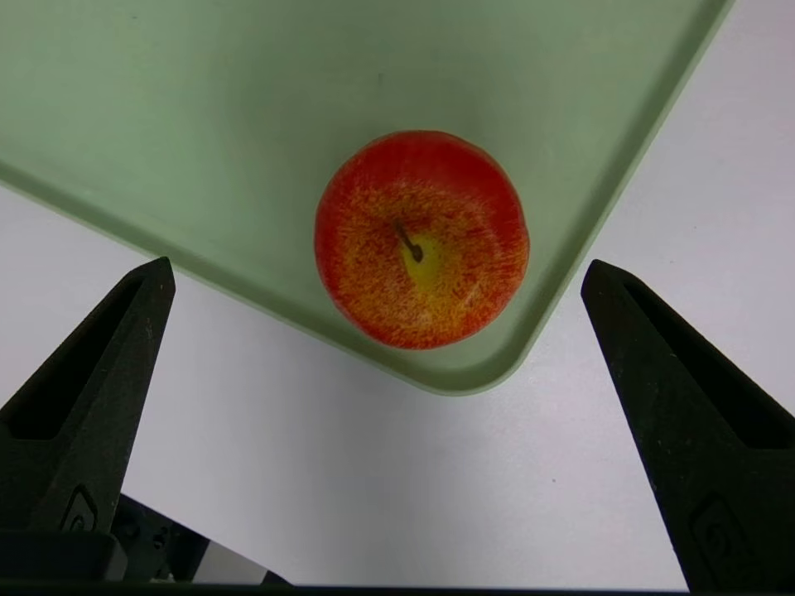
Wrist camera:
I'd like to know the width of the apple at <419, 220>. Approximately 7.0 cm.
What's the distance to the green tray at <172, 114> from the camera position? Roughly 24.9 cm.
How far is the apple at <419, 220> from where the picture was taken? 17.3 cm or so.
